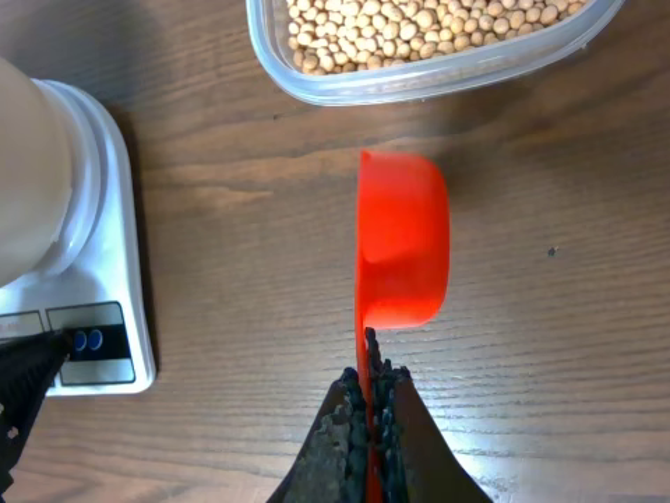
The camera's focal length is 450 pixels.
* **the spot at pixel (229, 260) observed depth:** 29.6 cm
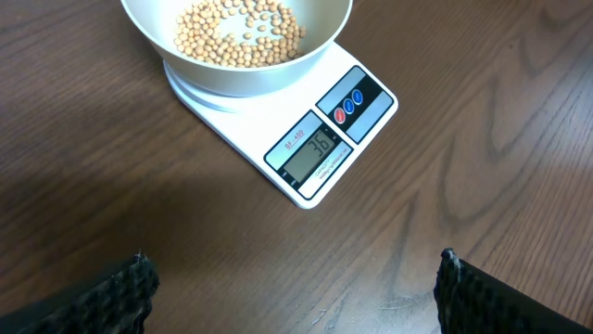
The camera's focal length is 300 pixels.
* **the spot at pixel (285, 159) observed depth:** 26.3 cm
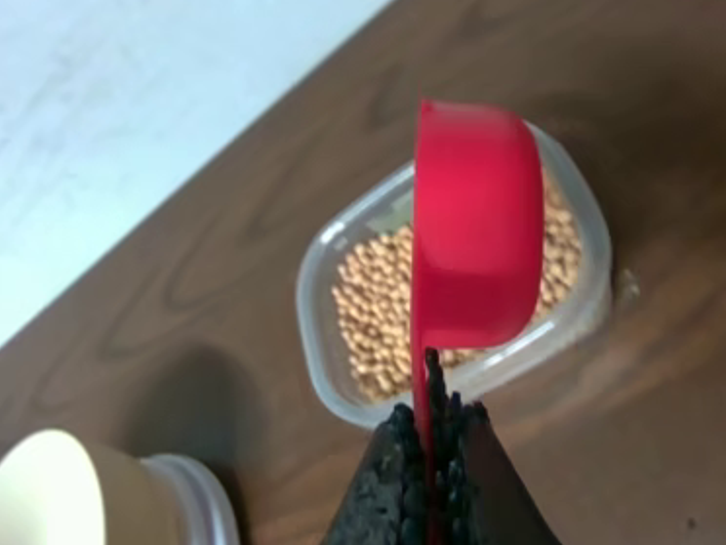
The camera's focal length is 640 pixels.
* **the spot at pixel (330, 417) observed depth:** 40.3 cm
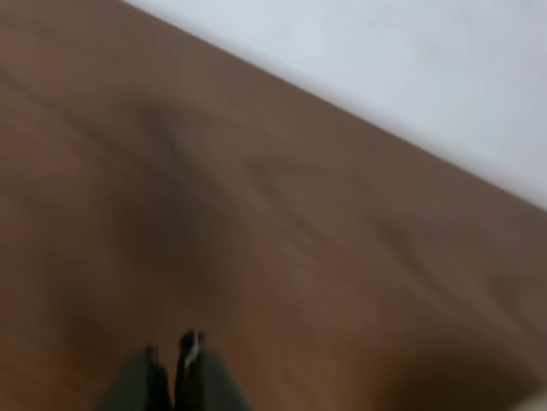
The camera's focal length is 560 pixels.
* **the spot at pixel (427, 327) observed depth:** 40.2 cm
